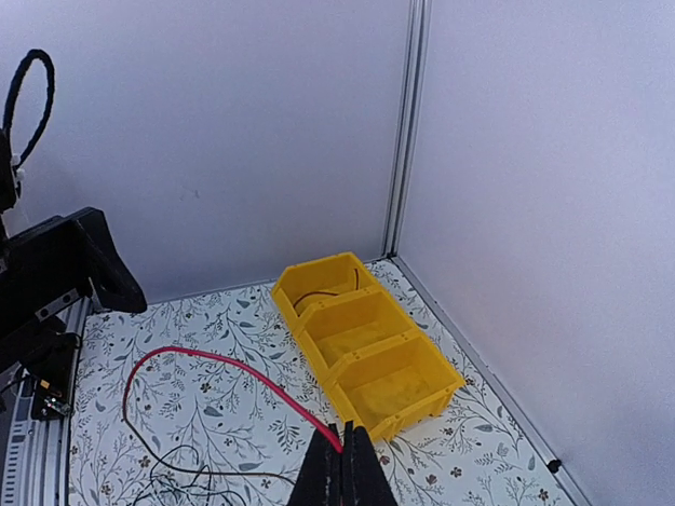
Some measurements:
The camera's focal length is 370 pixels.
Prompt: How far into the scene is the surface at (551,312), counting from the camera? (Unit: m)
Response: 0.475 metres

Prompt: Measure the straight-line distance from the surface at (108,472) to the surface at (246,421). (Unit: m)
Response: 0.235 metres

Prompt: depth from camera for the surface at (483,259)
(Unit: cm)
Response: 61.2 centimetres

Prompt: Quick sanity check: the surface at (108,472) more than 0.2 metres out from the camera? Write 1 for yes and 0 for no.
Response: 1

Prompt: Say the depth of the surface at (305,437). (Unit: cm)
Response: 49.7 centimetres

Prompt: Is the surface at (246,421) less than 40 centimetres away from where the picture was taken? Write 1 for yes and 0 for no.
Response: 0

